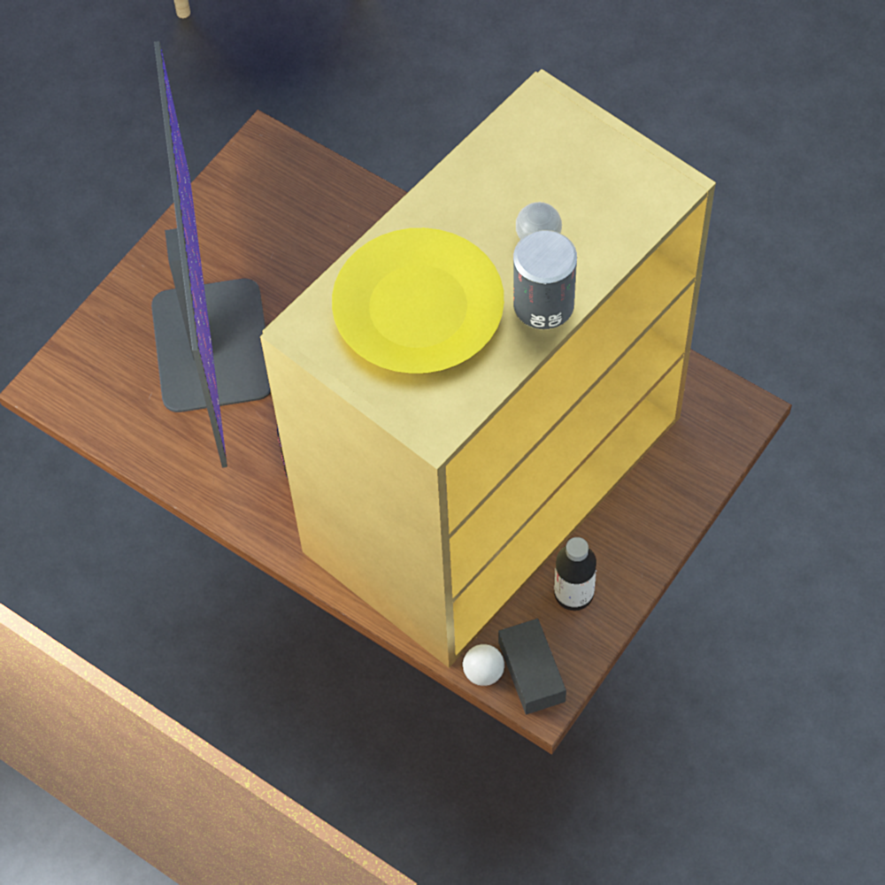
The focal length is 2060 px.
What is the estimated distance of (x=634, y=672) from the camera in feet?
11.700

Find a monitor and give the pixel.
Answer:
(223, 309)

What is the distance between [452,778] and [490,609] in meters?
0.640

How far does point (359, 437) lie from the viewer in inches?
98.20

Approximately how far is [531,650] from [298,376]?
0.608 m

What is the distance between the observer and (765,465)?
3754 mm

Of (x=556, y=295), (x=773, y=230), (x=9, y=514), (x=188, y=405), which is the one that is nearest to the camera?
(x=556, y=295)

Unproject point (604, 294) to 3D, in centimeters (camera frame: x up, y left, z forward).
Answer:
(18.0, -19.6, 250.1)

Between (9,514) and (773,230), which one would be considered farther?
(773,230)

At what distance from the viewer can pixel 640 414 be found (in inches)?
121.36

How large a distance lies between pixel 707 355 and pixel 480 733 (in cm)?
86.4

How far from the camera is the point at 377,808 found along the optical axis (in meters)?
3.460

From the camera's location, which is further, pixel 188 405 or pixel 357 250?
pixel 188 405

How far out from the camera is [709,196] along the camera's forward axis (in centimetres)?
258.9

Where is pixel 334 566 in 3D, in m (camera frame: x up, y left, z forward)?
(-0.178, 0.155, 2.947)

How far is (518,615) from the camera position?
2946 mm

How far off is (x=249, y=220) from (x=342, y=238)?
0.154 meters

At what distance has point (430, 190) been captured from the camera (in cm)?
258.2

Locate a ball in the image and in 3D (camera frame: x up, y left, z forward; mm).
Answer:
(483, 665), at (-308, -57, 2851)
